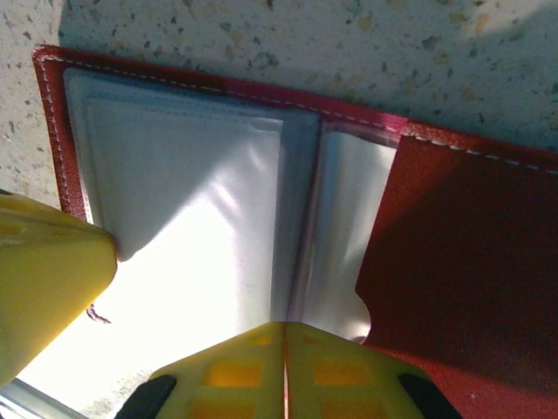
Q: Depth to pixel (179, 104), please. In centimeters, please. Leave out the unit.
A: 7.9
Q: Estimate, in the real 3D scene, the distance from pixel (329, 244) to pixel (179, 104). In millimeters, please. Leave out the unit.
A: 49
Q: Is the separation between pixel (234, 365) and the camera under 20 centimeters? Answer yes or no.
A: yes
